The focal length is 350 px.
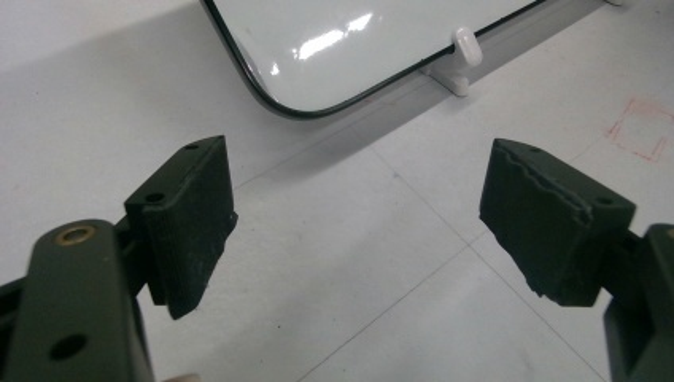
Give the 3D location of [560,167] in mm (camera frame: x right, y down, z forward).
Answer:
(56, -6, 84)

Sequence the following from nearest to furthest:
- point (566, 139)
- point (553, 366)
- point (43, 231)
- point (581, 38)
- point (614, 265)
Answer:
point (614, 265) < point (553, 366) < point (43, 231) < point (566, 139) < point (581, 38)

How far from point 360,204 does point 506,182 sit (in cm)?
8.7

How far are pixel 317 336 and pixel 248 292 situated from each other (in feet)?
0.113

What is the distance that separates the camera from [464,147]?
189mm

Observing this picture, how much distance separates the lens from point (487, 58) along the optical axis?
23.0 cm

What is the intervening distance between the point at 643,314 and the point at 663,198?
15.5 cm

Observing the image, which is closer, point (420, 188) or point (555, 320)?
point (555, 320)

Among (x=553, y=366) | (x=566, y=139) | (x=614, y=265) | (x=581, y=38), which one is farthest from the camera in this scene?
(x=581, y=38)

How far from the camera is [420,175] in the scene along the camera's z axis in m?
0.179

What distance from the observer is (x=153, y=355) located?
132 millimetres

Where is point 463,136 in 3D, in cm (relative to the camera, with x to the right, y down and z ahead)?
(7.2, -3.1, 19.3)

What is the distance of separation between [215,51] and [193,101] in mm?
50

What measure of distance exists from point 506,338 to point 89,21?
34.7 centimetres

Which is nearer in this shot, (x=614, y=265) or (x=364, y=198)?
(x=614, y=265)

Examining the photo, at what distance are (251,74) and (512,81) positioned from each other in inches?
6.48

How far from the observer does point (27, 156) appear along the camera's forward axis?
7.46 inches

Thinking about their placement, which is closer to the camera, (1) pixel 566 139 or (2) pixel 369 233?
(2) pixel 369 233

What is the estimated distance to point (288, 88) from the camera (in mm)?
156

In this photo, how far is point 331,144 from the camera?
0.630ft

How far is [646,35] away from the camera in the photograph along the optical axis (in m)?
0.242

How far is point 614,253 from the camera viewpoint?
71 millimetres

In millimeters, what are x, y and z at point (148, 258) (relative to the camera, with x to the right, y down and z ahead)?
(-41, 15, 74)
